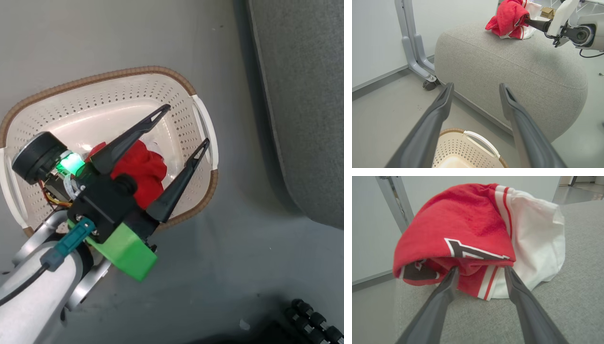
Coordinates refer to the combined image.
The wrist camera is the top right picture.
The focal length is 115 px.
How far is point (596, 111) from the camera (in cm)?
68.0
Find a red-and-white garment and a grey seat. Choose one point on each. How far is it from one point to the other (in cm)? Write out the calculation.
Red-and-white garment: at (507, 18), depth ≈ 32.9 cm
Grey seat: at (510, 70), depth ≈ 32.8 cm
Offset in the image plane ≈ 14.9 cm
Depth offset = 32.9 − 32.8 = 0.1 cm
Total distance = √(offset in the image plane² + depth offset²) = √(14.9² + 0.1²) = 14.9 cm
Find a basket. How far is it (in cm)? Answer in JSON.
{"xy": [449, 149], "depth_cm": 37.6}
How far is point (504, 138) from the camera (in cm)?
49.1
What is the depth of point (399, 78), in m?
0.666
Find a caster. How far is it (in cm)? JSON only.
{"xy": [429, 85], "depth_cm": 61.8}
